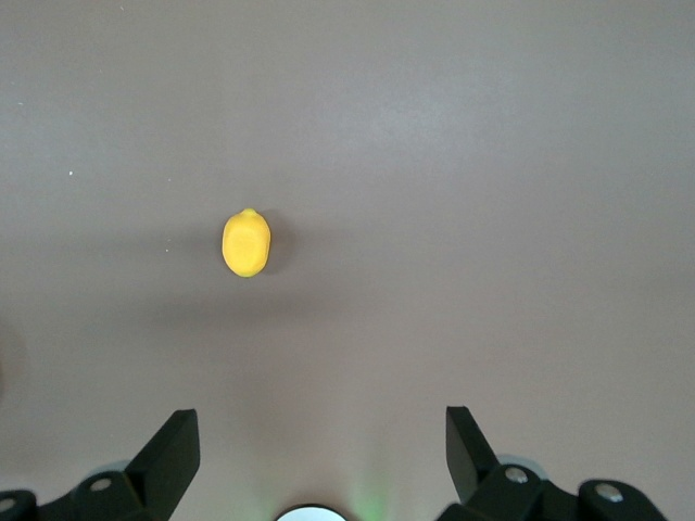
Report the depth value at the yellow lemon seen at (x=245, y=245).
52.4 centimeters
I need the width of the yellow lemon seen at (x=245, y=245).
5.8 centimeters
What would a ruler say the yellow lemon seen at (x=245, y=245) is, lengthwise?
8.6 centimeters
